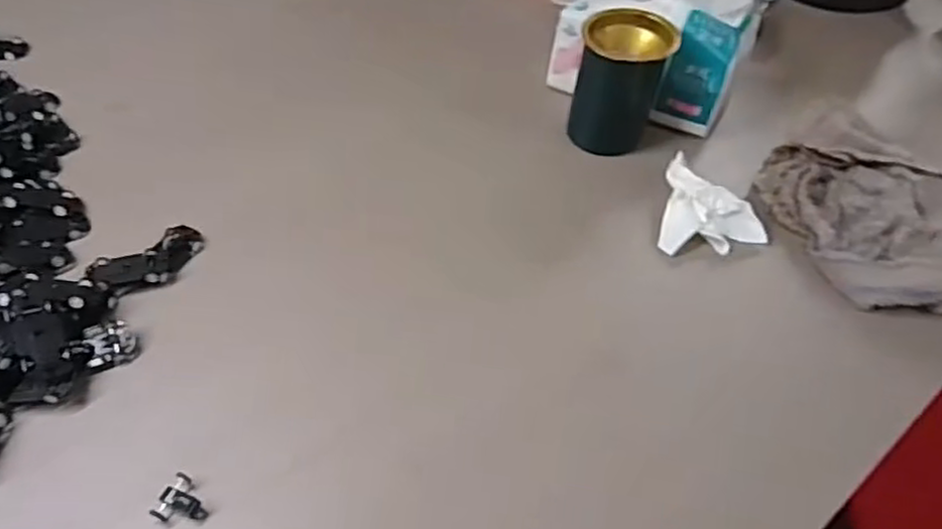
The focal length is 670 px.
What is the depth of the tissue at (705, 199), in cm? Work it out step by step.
Edge pixels: (657, 238), (768, 238)
Physical span: about 9.2 cm
Span in the image = 768 - 657 = 111 px
Distance from the camera = focal length * physical span / span in the image = 670 * 9.2 / 111 = 55.5 cm
